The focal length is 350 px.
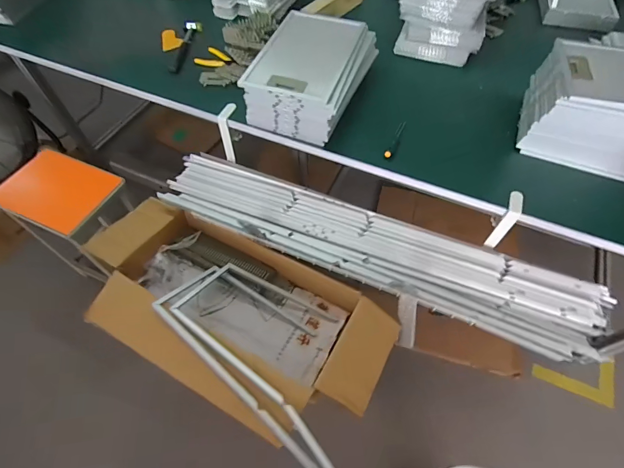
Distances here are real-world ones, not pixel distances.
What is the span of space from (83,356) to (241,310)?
727 mm

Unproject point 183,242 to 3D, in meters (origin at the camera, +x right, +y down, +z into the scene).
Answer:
(-0.368, 0.024, 1.023)

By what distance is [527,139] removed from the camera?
788 mm

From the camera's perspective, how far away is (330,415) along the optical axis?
1.00m

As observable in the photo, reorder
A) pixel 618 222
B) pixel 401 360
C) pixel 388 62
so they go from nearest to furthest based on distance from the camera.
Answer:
pixel 618 222 → pixel 388 62 → pixel 401 360

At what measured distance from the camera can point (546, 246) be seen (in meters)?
1.57

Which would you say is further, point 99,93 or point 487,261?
point 99,93

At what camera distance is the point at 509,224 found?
29.83 inches

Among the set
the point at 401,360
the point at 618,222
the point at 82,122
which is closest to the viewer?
the point at 618,222

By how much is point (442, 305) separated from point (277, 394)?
0.41 m

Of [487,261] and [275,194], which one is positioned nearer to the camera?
[487,261]

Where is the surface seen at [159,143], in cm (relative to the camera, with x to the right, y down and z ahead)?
(-82.2, -49.1, 194.4)

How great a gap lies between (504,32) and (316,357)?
3.710 ft

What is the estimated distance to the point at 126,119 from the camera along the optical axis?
5.922 ft

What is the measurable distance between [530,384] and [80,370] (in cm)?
155.4

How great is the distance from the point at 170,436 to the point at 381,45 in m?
1.51

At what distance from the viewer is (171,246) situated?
1002 mm

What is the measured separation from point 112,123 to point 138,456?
1.45 metres

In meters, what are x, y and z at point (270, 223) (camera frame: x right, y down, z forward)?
(-0.109, -0.027, 0.928)

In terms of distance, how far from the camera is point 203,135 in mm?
2067

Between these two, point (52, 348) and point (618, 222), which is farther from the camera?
point (52, 348)

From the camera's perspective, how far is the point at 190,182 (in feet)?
3.27

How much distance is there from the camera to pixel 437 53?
3.303ft
